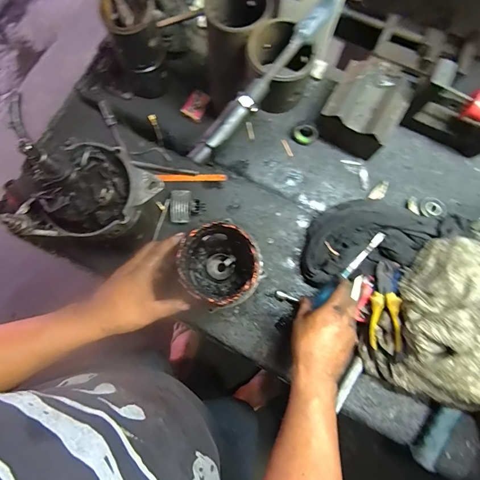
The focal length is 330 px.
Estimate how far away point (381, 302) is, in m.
0.53
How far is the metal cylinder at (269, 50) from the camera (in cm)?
44.4
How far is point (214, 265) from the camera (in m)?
0.49
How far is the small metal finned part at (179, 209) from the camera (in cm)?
61.7
